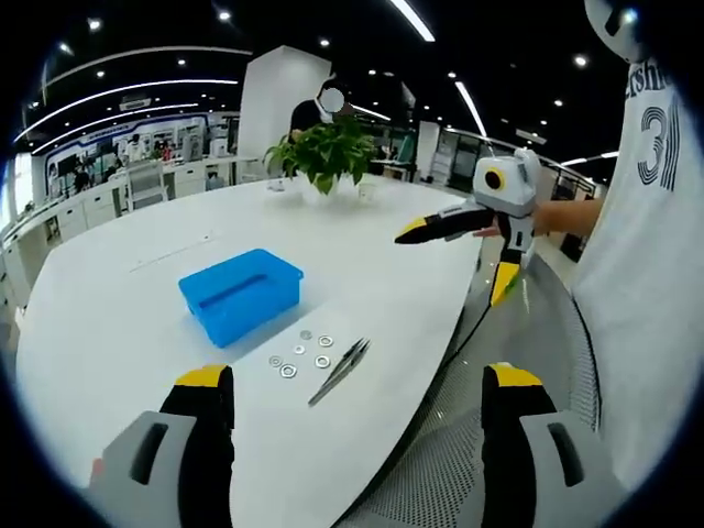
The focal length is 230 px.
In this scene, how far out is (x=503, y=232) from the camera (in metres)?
0.247

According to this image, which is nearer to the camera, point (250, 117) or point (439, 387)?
point (439, 387)

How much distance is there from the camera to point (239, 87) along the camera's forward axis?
327.0 cm

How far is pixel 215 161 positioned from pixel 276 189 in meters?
1.945

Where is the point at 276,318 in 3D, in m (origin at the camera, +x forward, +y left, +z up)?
(0.322, 0.116, -0.078)

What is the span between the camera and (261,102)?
257.2 centimetres

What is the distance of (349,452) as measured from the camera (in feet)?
0.554

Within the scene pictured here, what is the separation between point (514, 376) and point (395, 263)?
0.448 m

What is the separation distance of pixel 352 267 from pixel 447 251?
31.4cm

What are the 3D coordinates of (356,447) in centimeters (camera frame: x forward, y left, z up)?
(17.5, -0.1, -17.6)

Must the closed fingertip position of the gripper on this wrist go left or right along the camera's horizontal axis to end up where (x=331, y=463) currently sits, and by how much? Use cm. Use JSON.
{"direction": "left", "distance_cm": 2.6}

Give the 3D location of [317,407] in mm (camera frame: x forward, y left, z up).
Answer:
(211, 41, -150)

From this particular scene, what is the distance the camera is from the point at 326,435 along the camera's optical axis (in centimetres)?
18.3

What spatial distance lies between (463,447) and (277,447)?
0.187 m

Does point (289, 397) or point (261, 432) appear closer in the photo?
point (261, 432)

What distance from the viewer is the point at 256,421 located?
0.180 m

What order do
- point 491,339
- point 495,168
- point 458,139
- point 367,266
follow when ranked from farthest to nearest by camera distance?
point 458,139
point 367,266
point 491,339
point 495,168

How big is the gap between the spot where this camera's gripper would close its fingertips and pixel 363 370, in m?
0.164

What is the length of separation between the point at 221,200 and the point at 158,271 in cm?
55.3

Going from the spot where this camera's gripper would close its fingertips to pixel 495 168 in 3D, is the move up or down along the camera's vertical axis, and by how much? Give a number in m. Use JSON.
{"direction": "up", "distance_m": 0.169}

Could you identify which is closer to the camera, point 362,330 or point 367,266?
point 362,330

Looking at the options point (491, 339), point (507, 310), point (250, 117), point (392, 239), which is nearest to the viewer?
point (491, 339)

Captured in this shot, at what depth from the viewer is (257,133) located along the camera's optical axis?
9.105 ft

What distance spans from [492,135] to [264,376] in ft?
20.220

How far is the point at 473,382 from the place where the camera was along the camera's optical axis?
248mm

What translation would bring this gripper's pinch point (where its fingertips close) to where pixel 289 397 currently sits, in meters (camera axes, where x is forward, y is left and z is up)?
(0.100, 0.075, -0.085)

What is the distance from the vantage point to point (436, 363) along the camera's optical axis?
281 mm
